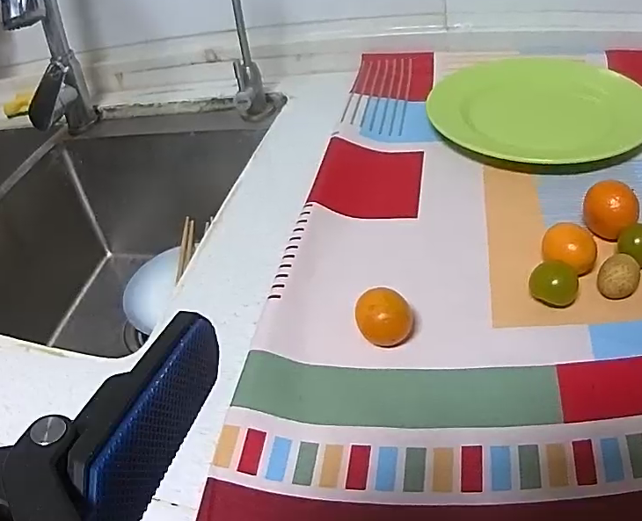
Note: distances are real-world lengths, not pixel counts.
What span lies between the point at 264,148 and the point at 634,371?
1.236 ft

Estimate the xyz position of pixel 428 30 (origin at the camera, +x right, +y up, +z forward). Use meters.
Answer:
(0.119, 0.265, 0.574)

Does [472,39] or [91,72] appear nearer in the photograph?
[472,39]

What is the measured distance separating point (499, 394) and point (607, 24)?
48.6 centimetres

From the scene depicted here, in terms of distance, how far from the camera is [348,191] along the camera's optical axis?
41.4 centimetres

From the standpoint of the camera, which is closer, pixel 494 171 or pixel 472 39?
pixel 494 171

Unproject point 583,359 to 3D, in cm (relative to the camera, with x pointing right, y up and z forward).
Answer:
(13.8, -5.8, 26.4)

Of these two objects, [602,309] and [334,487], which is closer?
[334,487]

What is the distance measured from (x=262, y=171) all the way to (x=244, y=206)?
0.170 feet

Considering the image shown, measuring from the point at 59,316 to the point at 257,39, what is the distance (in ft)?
1.474

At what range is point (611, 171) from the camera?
15.00 inches

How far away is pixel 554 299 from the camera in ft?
0.940

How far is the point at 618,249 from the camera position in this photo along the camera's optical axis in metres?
0.298

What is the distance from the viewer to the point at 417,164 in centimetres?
43.7

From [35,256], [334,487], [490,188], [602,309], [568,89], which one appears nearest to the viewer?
[334,487]

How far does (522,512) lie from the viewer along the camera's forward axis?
0.212 meters

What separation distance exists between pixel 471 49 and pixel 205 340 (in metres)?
0.561

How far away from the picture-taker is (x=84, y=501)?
0.072m

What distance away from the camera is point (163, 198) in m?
0.676

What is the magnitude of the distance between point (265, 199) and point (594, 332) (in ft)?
0.898

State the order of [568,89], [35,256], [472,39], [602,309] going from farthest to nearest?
[35,256]
[472,39]
[568,89]
[602,309]

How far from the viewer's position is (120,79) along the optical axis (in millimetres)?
708

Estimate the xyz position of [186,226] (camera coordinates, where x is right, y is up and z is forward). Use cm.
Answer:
(-16.8, 3.8, 66.3)
